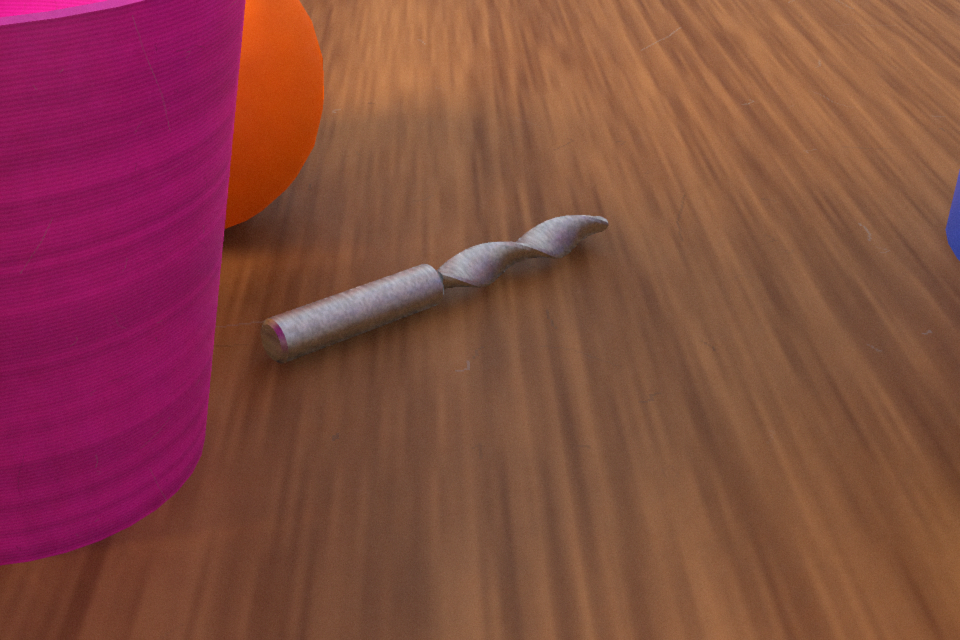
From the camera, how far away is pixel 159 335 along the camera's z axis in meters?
0.167

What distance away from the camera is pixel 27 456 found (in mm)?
163

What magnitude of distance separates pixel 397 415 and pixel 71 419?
0.201 ft

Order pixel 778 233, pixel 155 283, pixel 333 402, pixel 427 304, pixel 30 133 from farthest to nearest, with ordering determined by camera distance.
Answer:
pixel 778 233
pixel 427 304
pixel 333 402
pixel 155 283
pixel 30 133

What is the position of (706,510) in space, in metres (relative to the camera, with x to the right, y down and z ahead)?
(0.035, 0.029, 0.189)

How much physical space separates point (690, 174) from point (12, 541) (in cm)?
19.1

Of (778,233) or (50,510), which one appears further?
(778,233)

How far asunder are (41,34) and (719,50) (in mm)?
301

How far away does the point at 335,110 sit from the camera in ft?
1.114

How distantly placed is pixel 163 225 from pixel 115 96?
0.070 ft

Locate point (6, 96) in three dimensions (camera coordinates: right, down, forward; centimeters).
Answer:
(-5.1, -2.4, 13.3)

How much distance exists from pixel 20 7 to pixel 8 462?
7.8 cm

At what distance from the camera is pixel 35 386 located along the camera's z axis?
15.7cm

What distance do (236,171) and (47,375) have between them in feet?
0.300

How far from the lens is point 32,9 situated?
19.7 cm

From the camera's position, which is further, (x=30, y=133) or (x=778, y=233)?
(x=778, y=233)

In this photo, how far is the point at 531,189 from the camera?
29.5cm

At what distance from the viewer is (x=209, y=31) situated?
15.2 centimetres

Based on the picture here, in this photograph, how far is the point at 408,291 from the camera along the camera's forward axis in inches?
9.20

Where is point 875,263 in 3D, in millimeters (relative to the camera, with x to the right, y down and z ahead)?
(85, -12, 266)

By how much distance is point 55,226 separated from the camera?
5.73 inches

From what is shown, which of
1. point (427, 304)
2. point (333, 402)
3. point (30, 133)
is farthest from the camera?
point (427, 304)

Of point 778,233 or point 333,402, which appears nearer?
point 333,402
